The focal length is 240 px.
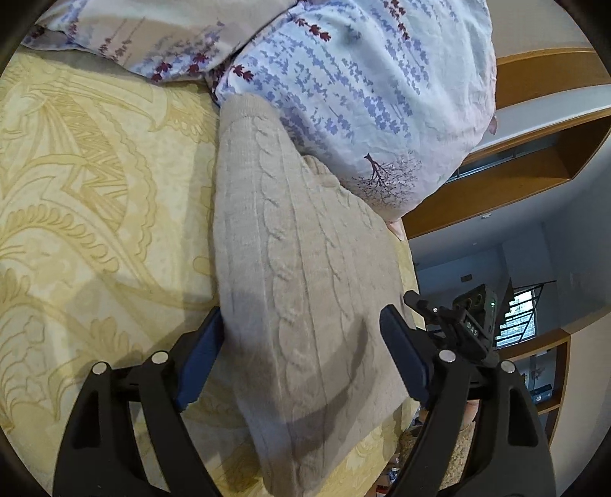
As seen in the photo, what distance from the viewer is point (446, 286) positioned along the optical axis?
410.6 centimetres

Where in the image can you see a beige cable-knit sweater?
(298, 268)

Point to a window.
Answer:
(516, 317)

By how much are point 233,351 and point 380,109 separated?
8.78 inches

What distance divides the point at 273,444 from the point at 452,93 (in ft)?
1.144

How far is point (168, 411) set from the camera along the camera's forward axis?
4.7 cm

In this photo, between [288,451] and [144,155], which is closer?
[288,451]

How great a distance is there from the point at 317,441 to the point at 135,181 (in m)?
0.161

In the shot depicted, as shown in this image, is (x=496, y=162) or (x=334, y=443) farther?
(x=496, y=162)

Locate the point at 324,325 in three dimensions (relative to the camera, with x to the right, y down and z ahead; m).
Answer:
(0.010, 0.038, 0.112)

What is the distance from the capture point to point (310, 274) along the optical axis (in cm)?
11.6

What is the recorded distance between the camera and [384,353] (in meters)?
0.155

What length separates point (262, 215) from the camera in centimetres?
10.8

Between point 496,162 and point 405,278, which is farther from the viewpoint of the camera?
point 496,162

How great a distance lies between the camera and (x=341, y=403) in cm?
10.6

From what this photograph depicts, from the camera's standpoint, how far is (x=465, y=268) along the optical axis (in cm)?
384.0

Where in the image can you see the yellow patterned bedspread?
(96,191)

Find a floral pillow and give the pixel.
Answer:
(344, 96)

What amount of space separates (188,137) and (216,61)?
68mm

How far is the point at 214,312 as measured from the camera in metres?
0.101

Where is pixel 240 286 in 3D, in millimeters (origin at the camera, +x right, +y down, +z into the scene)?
(-28, 16, 99)
